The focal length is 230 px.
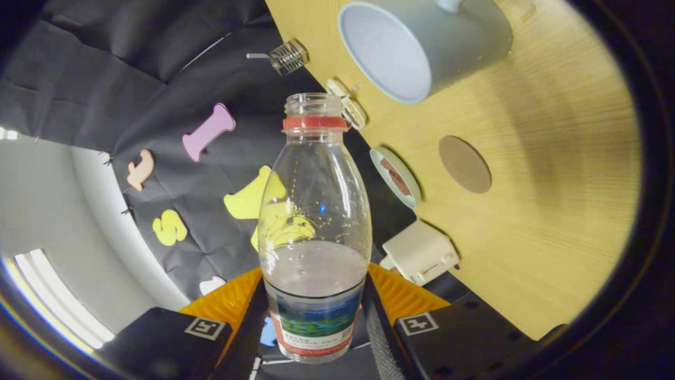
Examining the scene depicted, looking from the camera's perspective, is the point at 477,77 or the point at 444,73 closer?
the point at 444,73

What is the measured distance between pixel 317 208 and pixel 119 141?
1607 mm

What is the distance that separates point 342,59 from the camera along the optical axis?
0.394 meters

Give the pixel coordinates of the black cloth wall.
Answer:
(138, 49)

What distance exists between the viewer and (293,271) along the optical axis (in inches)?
3.85

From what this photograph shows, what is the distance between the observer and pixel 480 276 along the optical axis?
51.3 cm

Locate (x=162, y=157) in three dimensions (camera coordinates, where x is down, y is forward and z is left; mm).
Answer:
(-176, 897, 888)

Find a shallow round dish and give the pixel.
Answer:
(396,177)

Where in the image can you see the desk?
(553, 146)

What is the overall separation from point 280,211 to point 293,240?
0.016 meters

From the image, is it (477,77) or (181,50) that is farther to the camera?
(181,50)

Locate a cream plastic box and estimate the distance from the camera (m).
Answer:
(421,251), 0.524 m

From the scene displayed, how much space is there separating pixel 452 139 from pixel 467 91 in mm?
104

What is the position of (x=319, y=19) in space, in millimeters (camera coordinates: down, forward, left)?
(-356, 300, 21)

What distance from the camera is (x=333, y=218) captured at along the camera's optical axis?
0.099 meters

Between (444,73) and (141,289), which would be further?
(141,289)

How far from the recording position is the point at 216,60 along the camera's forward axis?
2.586 feet

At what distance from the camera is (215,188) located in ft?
2.936

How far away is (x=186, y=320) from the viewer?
0.200 feet

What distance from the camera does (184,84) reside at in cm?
81.5

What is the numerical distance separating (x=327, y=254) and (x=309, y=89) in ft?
2.759
